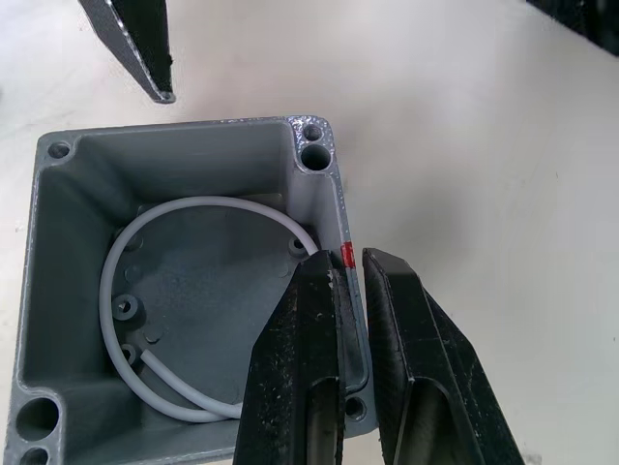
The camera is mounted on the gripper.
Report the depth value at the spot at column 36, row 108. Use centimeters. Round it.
15 centimeters
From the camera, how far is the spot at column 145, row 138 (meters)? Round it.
0.09 meters
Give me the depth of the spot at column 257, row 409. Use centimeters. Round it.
6 centimeters
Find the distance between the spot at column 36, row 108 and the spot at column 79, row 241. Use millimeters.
93 millimeters
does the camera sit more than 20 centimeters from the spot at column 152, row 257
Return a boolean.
false
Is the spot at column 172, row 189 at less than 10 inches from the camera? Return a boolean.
true
